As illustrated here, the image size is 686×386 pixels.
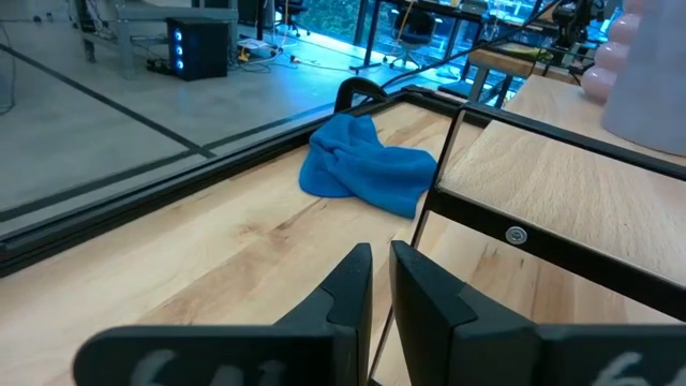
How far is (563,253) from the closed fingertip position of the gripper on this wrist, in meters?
0.070

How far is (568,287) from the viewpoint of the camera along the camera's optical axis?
319mm

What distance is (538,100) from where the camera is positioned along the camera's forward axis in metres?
0.317

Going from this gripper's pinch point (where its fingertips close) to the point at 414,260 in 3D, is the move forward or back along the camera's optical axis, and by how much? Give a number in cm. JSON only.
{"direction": "back", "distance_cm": 2.0}

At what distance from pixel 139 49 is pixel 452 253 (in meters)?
4.070

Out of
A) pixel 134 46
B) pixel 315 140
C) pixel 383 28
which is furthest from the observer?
pixel 383 28

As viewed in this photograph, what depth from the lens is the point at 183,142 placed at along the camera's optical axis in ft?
7.348

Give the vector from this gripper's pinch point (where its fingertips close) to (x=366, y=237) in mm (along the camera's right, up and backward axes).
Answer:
(9, -21, -231)

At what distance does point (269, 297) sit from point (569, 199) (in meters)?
0.205

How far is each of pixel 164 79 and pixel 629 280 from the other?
361.0 centimetres

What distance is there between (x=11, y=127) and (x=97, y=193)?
0.955 m

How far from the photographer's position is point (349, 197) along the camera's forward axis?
1.300 ft

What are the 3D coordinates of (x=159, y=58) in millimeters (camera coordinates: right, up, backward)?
(-1791, 1324, -3293)

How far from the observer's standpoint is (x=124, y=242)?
0.919ft

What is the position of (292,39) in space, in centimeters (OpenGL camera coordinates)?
(-80.2, 233.4, -511.7)

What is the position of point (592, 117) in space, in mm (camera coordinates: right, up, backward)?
(211, 68, -295)

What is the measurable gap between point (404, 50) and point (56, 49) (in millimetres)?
3901

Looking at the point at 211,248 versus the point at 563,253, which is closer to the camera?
the point at 563,253

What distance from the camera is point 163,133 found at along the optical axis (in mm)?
2295

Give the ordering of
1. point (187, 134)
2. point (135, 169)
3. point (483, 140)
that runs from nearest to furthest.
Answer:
point (483, 140), point (135, 169), point (187, 134)

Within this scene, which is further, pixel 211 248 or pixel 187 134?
pixel 187 134

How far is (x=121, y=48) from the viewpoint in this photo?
290.9cm

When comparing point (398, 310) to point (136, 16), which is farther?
point (136, 16)

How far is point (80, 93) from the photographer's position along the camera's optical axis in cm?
259.3

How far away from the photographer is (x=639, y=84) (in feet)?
0.794

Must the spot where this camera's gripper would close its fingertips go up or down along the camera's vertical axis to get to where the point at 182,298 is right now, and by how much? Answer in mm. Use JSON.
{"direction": "down", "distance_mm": 54}

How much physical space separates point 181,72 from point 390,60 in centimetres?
282.1
